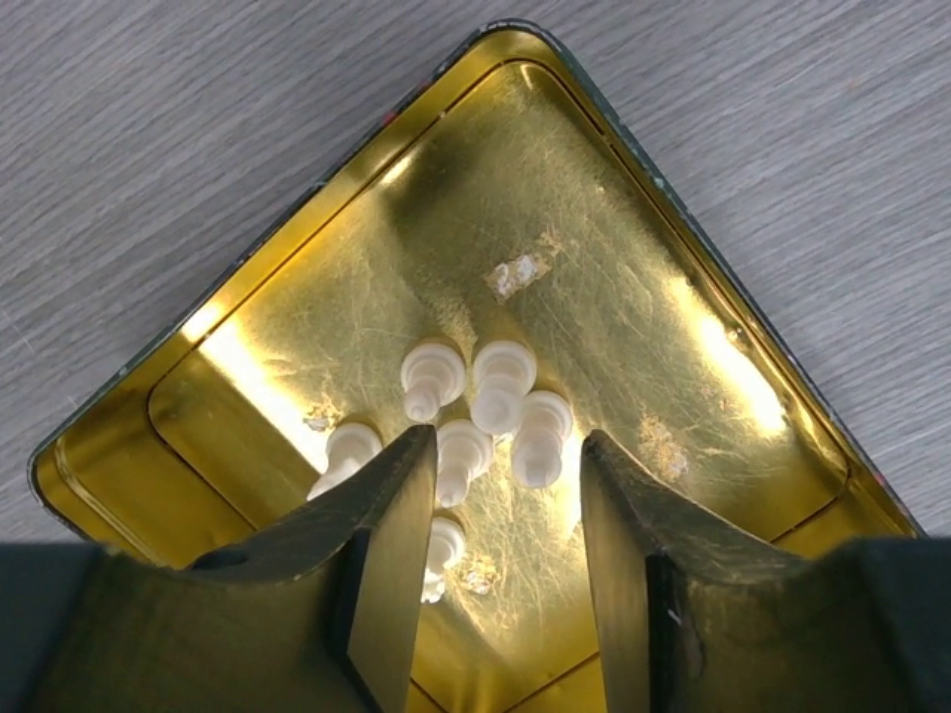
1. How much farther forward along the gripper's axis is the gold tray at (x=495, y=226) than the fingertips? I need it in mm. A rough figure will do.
70 millimeters
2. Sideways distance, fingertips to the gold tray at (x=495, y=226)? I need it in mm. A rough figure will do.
left by 3 millimeters
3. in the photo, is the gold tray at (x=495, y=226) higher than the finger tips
yes
